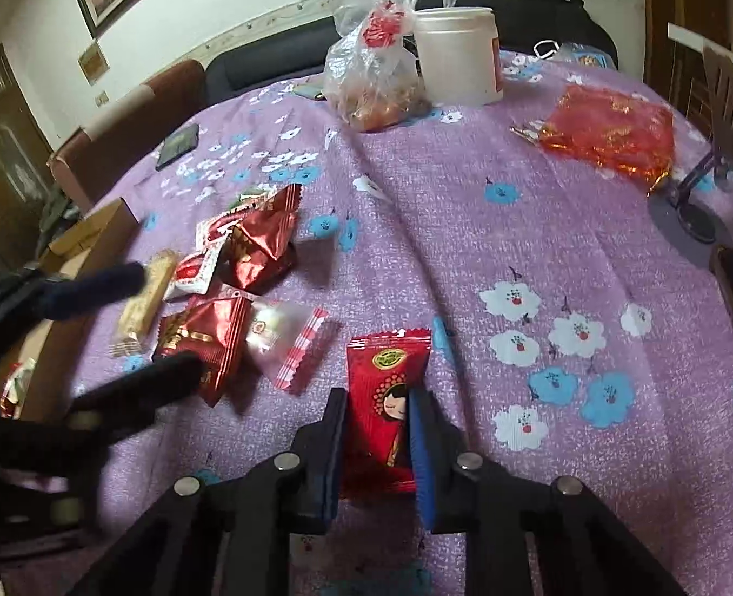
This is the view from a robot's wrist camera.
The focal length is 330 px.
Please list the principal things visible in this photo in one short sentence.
The photo shows a black gripper, wrapped snacks, a cardboard box, a plastic bag, a white tub, a red translucent pouch and a purple floral cloth.

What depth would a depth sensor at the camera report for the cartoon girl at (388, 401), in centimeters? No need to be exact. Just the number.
11

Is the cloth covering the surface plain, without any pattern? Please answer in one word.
No

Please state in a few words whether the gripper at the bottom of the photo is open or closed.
Partly open, around a packet.

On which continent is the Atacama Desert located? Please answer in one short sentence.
The Atacama Desert is located in South America.

